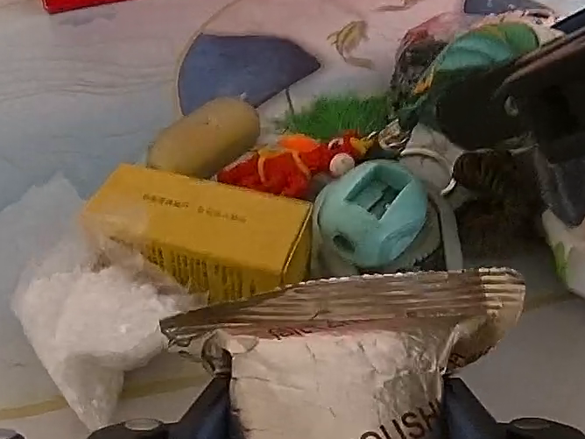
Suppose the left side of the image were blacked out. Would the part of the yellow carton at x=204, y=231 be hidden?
yes
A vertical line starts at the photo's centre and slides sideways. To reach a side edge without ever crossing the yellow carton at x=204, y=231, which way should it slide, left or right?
right
